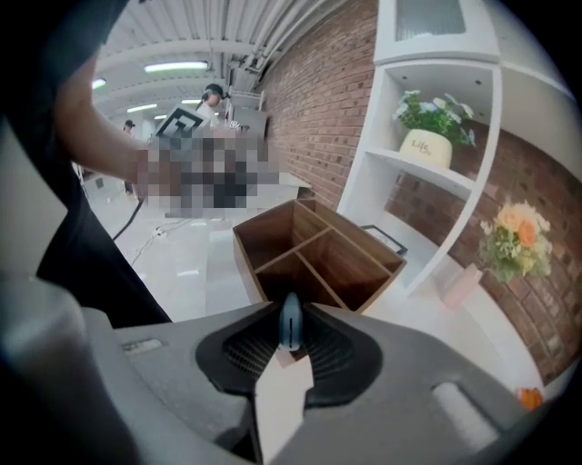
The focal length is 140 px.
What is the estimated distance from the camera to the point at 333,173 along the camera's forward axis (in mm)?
817

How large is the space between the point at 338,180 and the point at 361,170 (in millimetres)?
492

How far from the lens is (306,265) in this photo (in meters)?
0.15

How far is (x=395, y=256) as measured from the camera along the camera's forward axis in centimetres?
14.9

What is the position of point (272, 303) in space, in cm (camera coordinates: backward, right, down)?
(-10.2, -1.6, 5.7)

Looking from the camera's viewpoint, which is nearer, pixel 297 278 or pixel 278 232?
pixel 297 278

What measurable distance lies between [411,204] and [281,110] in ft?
5.97

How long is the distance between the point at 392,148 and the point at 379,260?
37.0 centimetres

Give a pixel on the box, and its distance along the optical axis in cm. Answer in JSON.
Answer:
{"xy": [317, 254], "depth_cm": 18.9}

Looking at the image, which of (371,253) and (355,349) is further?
(371,253)

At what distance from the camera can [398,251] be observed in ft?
1.12

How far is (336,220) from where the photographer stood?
0.748ft

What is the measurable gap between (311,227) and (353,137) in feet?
2.43

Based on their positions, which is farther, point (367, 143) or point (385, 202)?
point (385, 202)

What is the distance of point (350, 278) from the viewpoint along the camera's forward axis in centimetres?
16.0

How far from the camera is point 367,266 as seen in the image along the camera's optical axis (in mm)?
138

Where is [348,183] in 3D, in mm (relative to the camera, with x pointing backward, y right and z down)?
(-362, 159, -144)

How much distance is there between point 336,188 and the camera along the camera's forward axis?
0.81 m
